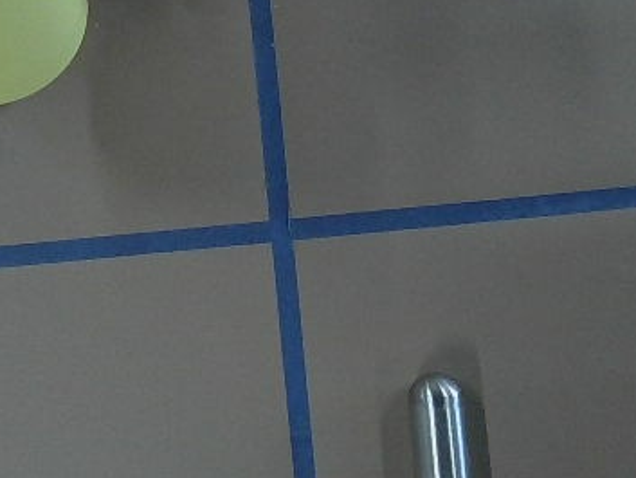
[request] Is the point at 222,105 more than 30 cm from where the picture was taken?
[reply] yes
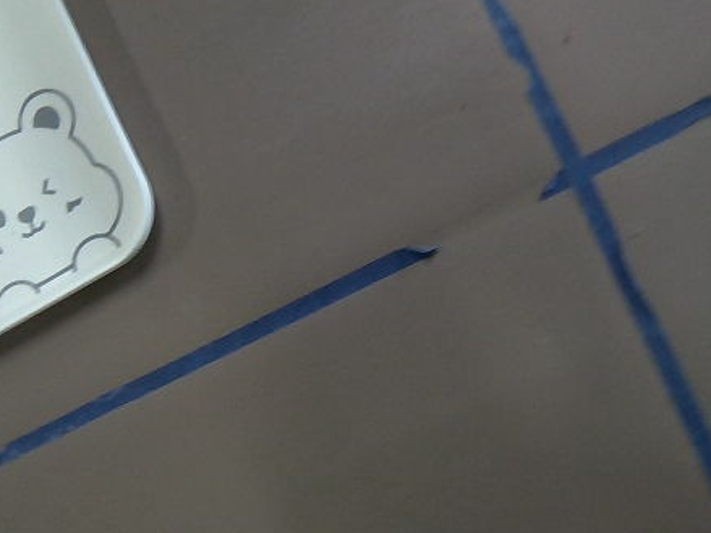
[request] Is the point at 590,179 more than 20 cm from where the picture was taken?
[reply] yes
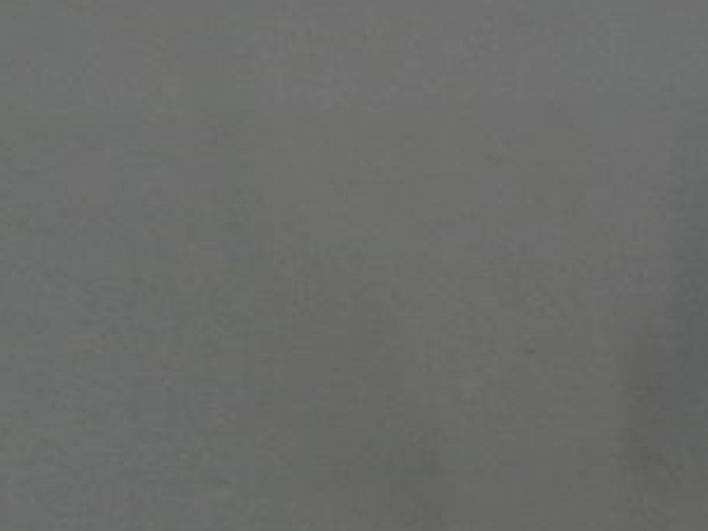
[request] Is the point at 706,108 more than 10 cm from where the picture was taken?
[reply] yes
